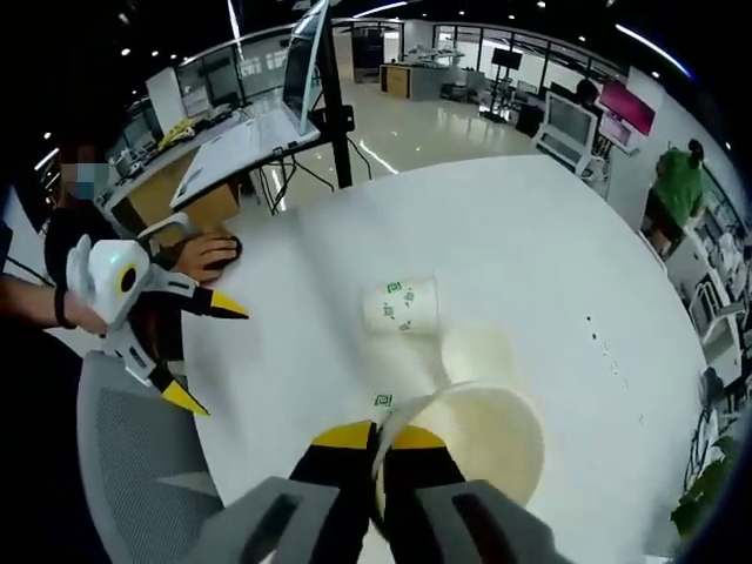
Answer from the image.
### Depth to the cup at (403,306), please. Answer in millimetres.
265 millimetres

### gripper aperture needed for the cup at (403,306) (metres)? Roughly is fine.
0.08 metres

